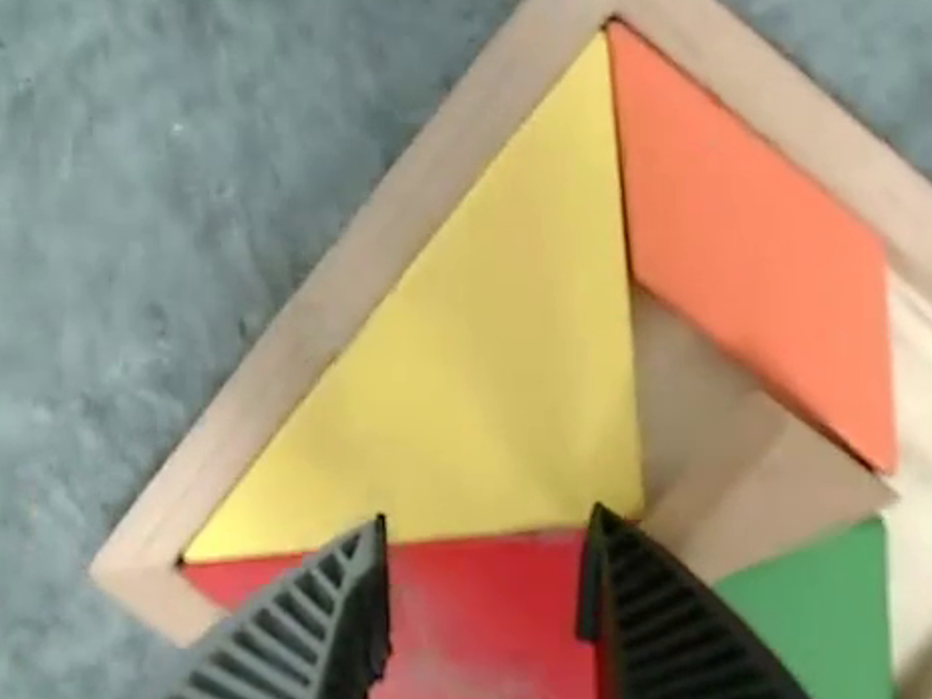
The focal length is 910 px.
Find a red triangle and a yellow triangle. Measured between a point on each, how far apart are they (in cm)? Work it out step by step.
Red triangle: at (476, 685), depth ≈ 13.8 cm
Yellow triangle: at (476, 385), depth ≈ 13.0 cm
Offset in the image plane ≈ 4.5 cm
Depth offset = 13.8 − 13.0 = 0.8 cm
Total distance = √(offset in the image plane² + depth offset²) = √(4.5² + 0.8²) = 4.6 cm
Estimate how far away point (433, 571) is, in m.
0.14
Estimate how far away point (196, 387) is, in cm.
13.6
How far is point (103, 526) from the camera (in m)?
0.14
